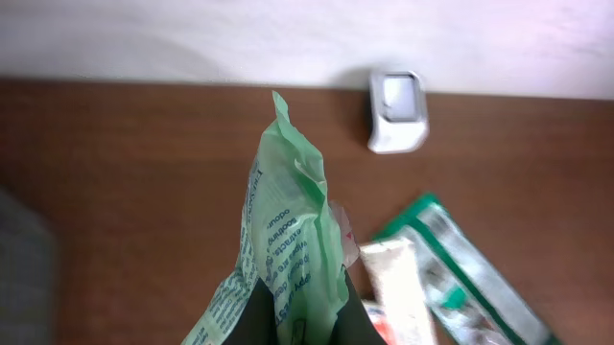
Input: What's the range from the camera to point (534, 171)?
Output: 61.5 centimetres
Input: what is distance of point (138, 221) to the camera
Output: 44.2 centimetres
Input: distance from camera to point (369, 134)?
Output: 57.8 centimetres
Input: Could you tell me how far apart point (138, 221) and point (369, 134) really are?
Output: 40.7 centimetres
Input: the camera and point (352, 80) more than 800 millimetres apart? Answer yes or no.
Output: No
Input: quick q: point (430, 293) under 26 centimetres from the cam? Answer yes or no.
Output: No
